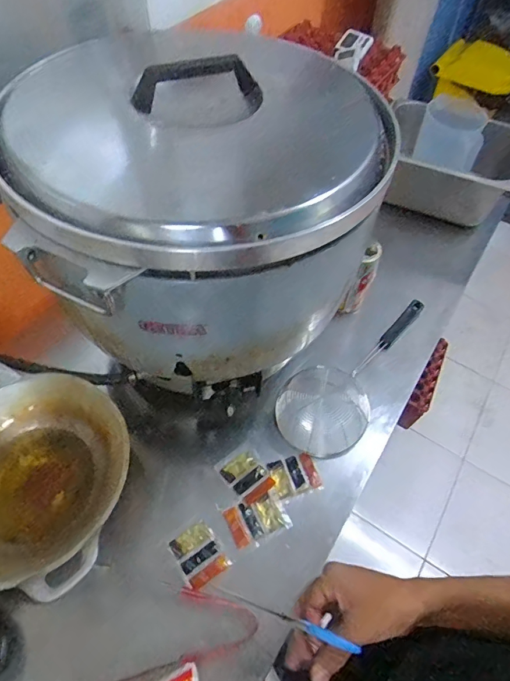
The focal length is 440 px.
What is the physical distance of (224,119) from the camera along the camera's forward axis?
1.835ft

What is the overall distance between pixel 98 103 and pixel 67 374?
508 millimetres

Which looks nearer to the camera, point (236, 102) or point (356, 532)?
point (236, 102)

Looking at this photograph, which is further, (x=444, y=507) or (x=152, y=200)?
(x=444, y=507)

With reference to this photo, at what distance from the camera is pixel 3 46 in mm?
663

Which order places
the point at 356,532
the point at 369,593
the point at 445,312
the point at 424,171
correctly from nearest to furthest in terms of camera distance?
the point at 369,593 < the point at 424,171 < the point at 445,312 < the point at 356,532

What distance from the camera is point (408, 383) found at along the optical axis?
790 millimetres

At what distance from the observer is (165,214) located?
913mm

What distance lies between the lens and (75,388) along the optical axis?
65.2cm

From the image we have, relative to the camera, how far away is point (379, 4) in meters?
1.354

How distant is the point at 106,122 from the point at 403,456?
1.552m

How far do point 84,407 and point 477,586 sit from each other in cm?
54.7

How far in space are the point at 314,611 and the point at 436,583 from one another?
0.125 metres

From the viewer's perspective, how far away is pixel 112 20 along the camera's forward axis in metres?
0.745

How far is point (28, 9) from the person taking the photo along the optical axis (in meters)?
0.666

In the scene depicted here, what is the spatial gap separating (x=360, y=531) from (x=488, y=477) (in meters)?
0.562

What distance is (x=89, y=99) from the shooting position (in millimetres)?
790

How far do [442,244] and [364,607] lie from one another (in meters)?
0.989

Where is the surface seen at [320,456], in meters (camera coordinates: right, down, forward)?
(0.107, 0.189, 0.714)

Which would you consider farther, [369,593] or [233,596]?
[233,596]

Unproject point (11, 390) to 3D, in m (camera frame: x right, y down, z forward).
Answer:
(-0.363, 0.075, 0.651)

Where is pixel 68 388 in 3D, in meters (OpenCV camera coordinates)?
(-0.280, 0.072, 0.656)

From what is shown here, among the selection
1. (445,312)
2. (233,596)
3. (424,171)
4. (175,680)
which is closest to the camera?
(175,680)
